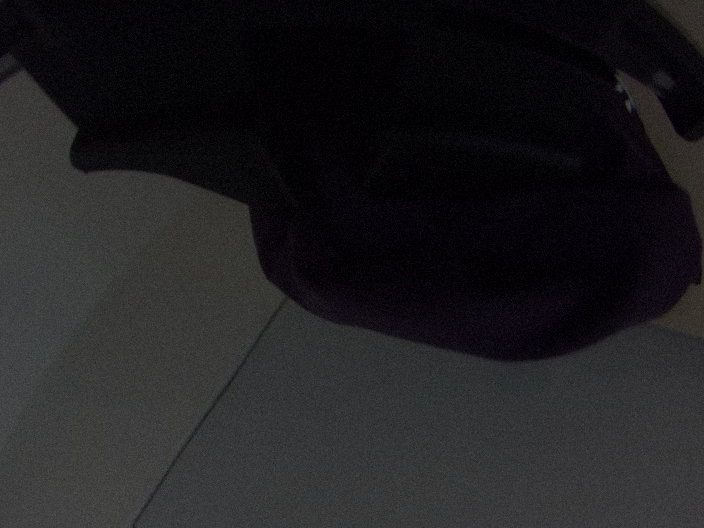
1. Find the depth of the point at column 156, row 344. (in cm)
65 centimeters
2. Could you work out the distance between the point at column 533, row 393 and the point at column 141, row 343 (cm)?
81 centimeters
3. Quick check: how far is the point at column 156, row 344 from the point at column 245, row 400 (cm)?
33 centimeters
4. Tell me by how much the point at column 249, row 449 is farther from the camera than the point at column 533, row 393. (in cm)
7 centimeters
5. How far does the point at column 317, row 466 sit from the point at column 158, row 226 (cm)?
122 centimeters
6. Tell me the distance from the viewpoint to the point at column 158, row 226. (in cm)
122 centimeters
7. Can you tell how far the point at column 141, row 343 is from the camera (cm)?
68 centimeters
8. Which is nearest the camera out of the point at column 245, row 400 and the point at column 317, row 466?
the point at column 317, row 466
